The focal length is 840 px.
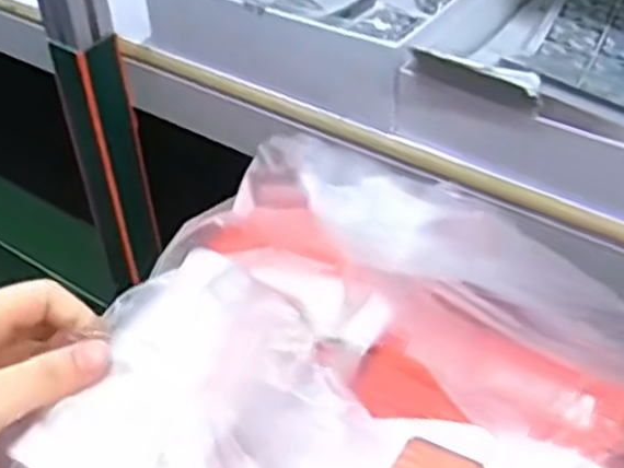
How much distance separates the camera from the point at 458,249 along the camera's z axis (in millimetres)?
262

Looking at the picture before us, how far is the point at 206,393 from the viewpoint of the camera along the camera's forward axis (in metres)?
0.281

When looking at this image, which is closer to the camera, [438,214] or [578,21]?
[438,214]

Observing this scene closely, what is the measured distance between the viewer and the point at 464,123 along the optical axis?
0.556 meters

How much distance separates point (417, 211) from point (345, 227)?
0.026 meters

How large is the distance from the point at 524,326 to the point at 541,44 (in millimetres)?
384

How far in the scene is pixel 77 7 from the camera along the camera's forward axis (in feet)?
2.155

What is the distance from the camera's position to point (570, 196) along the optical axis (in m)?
0.539

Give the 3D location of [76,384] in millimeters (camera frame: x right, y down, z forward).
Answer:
(-92, 59, 324)

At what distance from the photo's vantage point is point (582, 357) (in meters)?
0.306

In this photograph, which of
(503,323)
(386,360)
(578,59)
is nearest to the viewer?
(503,323)

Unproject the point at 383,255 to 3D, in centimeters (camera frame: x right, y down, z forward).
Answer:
(2.0, 0.6, 24.3)

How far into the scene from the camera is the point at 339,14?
0.707m

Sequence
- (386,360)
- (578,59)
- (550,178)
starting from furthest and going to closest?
(578,59) > (550,178) > (386,360)

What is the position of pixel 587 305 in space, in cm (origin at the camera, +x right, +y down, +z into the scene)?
(9.5, 2.5, 30.4)

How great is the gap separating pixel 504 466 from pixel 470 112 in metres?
0.294

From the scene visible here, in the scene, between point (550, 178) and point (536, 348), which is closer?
point (536, 348)

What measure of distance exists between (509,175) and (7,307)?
34.2cm

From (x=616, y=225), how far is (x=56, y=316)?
1.136 ft

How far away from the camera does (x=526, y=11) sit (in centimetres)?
69.7

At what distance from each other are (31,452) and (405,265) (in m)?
0.163

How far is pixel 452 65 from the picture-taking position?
1.696 feet

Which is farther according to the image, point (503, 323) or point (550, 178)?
point (550, 178)
